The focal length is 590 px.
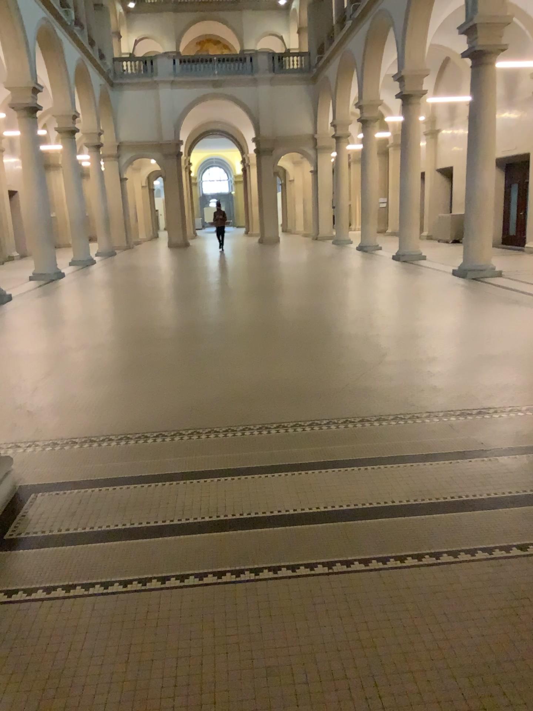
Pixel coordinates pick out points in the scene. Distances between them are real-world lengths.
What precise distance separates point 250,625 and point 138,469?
1599 millimetres

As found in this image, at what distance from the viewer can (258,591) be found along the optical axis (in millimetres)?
2396

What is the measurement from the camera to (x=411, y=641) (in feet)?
6.90

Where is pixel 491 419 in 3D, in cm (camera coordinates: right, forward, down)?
(158, 413, 50)

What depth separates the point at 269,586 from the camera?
242 centimetres

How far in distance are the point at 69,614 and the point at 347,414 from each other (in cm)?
251

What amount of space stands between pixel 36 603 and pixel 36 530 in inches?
23.6

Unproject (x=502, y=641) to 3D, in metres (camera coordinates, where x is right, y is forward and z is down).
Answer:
(0.84, 2.09, 1.04)

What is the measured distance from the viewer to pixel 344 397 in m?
4.64

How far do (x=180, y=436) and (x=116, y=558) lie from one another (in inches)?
58.2

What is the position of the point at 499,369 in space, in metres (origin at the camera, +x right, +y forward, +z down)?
(1.97, 4.95, 0.18)

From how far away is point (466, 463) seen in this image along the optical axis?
138 inches

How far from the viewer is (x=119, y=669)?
2029mm

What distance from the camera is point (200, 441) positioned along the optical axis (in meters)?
4.02

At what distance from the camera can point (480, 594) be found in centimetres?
233

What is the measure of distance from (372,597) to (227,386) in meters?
2.82

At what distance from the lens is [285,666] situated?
200 cm
